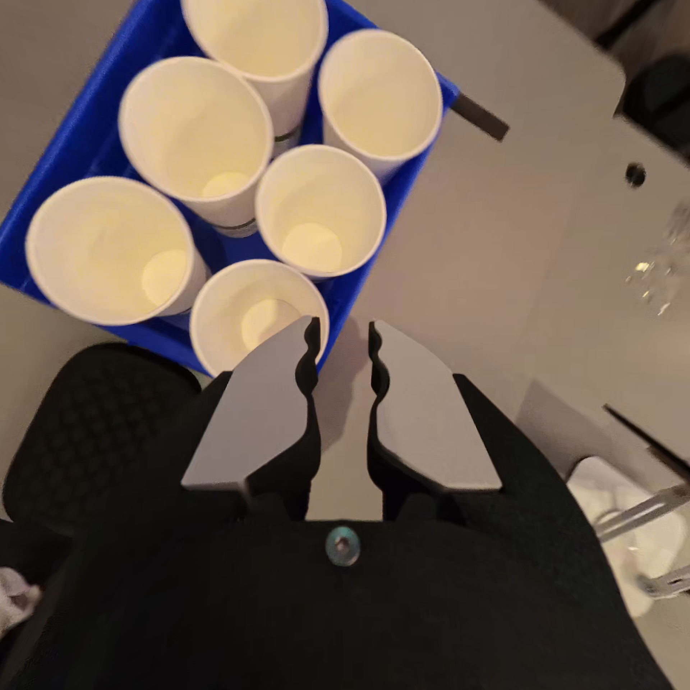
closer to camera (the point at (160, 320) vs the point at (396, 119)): point at (396, 119)
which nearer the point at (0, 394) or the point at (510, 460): point at (510, 460)
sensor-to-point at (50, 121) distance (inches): 10
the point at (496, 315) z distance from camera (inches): 14
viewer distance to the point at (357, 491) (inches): 13
